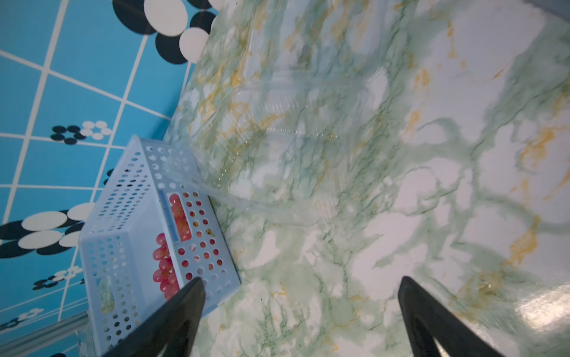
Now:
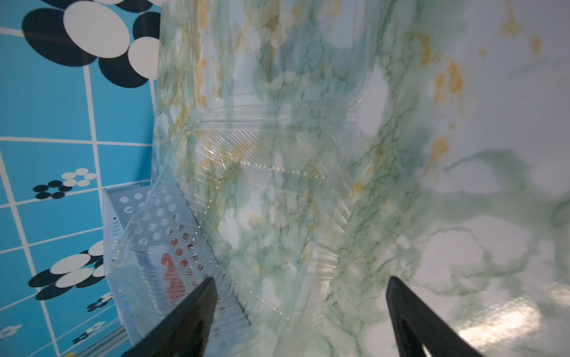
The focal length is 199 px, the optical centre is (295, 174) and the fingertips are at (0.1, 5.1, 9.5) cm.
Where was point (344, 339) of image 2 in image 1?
[334, 272]
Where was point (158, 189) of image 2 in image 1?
[176, 151]
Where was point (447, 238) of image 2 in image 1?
[416, 174]
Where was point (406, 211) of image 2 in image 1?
[392, 158]
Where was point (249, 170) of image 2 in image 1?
[273, 135]
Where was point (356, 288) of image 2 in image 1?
[350, 223]
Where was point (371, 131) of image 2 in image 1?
[374, 106]
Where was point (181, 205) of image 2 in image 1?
[194, 169]
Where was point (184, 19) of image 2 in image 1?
[240, 21]
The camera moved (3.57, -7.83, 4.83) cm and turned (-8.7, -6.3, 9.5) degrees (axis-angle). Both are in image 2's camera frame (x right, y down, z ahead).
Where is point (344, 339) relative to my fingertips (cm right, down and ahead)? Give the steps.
Match in image 1: (334, 272)
Lens distortion: small
With the camera's turn undone = (334, 272) rotated by (8.7, 6.3, -9.5) degrees = (367, 230)
Shift in y = 230 − 339 = -109 px
Pixels from centre = 230 − 174 = 56 px
Depth = (focal length × move down − pixels from centre × move ahead) ÷ shift = (199 × (-7.83) − 56 × 4.83) ÷ (-109) = (-1558.17 − 270.48) ÷ (-109) = -1828.65 ÷ (-109) = 16.8 cm
Right of the camera ≈ 4.1 cm
Down from the camera ≈ 13.0 cm
Offset = (right, down, depth) − fingertips = (4.1, 13.0, 16.8) − (0.1, 5.1, 9.5) = (4.0, 7.9, 7.3) cm
If I closed now, would that point be between the fingertips? no
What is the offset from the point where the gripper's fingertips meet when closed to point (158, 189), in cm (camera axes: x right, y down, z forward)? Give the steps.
Match in image 1: (176, 151)
Lens distortion: small
With the camera's turn undone = (176, 151) rotated by (8.7, 6.3, -9.5) degrees = (197, 140)
Shift in y = 140 − 189 = -49 px
Pixels from centre = 140 − 174 = -34 px
Depth = (focal length × move down − pixels from centre × move ahead) ÷ shift = (199 × (-7.83) − (-34) × 4.83) ÷ (-49) = (-1558.17 − (-164.22)) ÷ (-49) = -1393.95 ÷ (-49) = 28.4 cm
Right of the camera ≈ -19.8 cm
Down from the camera ≈ 2.0 cm
Offset = (right, down, depth) − fingertips = (-19.8, 2.0, 28.4) − (0.1, 5.1, 9.5) = (-19.9, -3.1, 18.9) cm
If I closed now, would that point be between the fingertips? no
